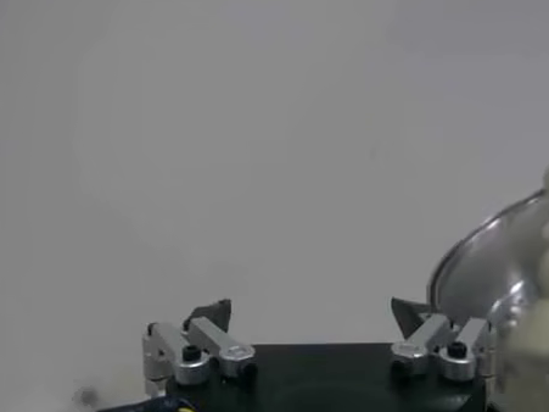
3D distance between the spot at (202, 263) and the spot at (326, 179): 0.227 metres
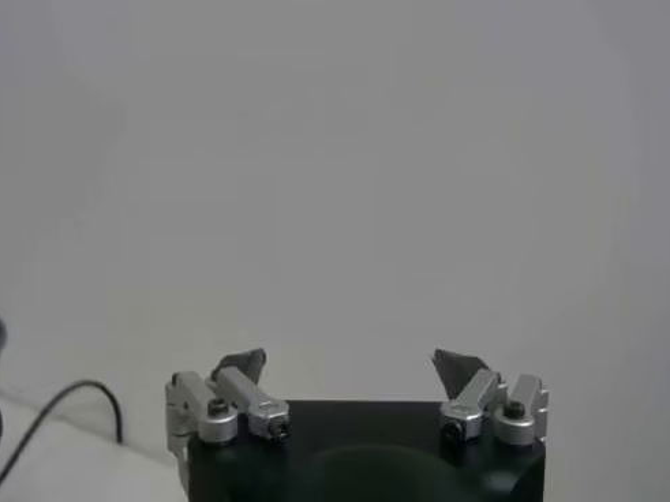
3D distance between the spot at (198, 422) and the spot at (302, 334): 0.340 metres
